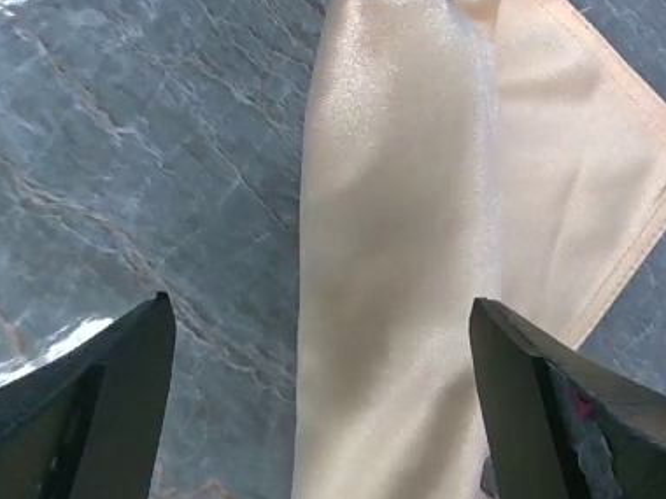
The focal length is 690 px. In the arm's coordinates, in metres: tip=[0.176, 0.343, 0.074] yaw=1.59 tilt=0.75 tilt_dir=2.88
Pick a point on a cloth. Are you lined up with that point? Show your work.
Cloth: at (491, 156)
Spot straight below the gripper: (272, 258)
Offset right in the picture ≈ 0.057 m
Offset up in the picture ≈ 0.032 m
Picture right, in the arm's axes = (cos(yaw), sin(yaw)) = (cos(1.59), sin(1.59)) = (-0.019, 1.000)
Picture up, in the arm's axes = (-sin(yaw), cos(yaw)) = (-1.000, -0.019)
Move = offset right · picture right + offset up · picture up = 0.057 · (-0.019, 1.000) + 0.032 · (-1.000, -0.019) = (-0.033, 0.056) m
New position = tip + move = (0.176, 0.343) + (-0.033, 0.056) = (0.143, 0.399) m
Length of the move = √((-0.033)² + 0.056²) = 0.065 m
Lined up (within 0.02 m)? 0.065 ≥ 0.02, so no
